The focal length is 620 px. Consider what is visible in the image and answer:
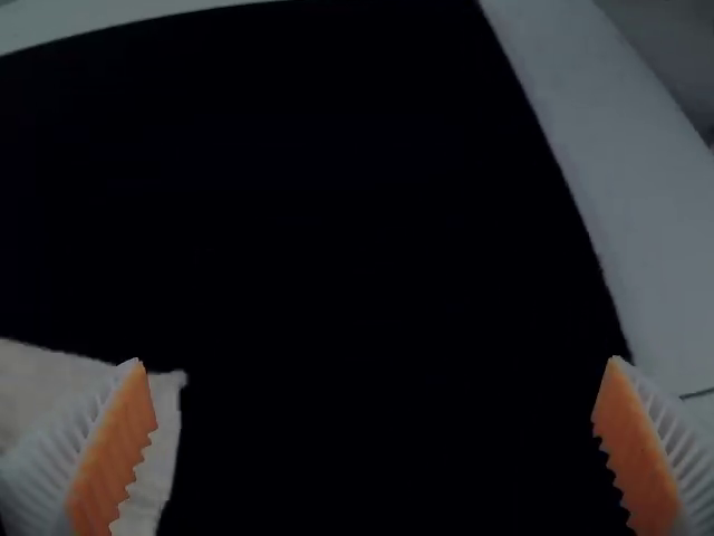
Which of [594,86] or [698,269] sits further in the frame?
[594,86]

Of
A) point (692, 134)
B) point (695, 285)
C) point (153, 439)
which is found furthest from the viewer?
point (692, 134)

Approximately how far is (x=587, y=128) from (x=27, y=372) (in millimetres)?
497

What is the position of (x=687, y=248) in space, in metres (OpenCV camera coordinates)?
(0.255, -0.025, 0.425)

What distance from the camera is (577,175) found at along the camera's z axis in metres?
0.474

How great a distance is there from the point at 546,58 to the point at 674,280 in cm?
30.2

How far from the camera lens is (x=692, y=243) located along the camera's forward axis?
428 mm

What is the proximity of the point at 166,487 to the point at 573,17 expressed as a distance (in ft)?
2.225

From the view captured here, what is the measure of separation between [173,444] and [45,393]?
0.099 meters

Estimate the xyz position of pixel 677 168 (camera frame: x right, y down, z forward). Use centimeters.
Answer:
(28.4, -10.1, 48.5)

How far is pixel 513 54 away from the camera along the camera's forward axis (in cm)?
59.4

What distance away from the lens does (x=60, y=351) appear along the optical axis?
1.153 ft

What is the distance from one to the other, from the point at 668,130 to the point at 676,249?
0.545 ft

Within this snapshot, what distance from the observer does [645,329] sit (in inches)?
14.97

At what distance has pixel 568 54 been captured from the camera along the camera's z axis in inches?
23.60

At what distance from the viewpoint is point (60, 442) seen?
0.091 m

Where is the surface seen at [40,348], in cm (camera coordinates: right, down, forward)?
(-21.3, 4.6, 35.1)

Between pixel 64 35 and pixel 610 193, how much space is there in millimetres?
676

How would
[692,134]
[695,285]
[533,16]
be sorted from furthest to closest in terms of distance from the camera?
[533,16]
[692,134]
[695,285]

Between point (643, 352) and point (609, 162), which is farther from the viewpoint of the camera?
point (609, 162)

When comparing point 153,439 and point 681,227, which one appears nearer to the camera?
point 153,439

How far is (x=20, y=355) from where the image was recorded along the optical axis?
1.139 feet

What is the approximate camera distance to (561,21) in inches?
25.62
